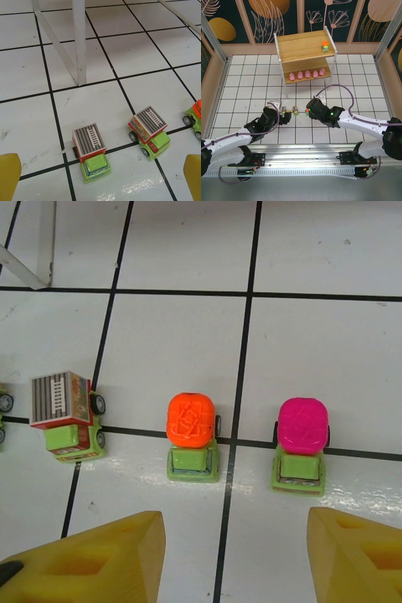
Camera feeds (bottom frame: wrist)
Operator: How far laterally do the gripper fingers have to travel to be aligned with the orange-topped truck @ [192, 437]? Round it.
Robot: 0.02 meters left
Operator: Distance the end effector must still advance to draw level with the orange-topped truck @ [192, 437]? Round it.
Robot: 0.08 meters
